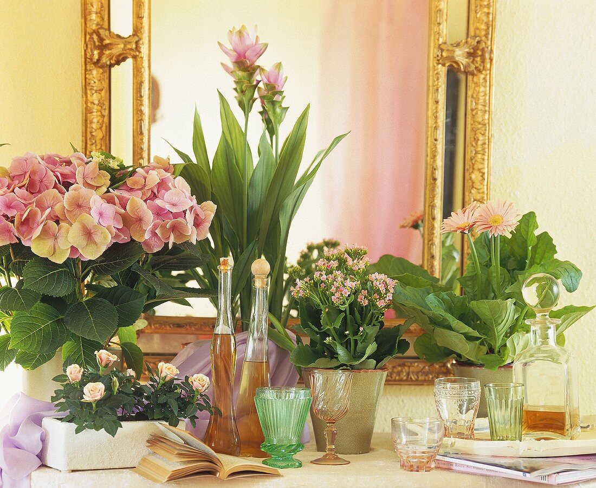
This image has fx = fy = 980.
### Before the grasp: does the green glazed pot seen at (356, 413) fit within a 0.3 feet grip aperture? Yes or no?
no

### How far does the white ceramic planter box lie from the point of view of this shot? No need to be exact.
approx. 4 feet

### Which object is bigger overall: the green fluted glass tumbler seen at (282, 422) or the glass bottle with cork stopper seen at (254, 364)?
the glass bottle with cork stopper

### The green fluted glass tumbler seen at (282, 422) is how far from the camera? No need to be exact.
approx. 4 feet

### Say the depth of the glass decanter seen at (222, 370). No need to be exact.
approx. 5 feet

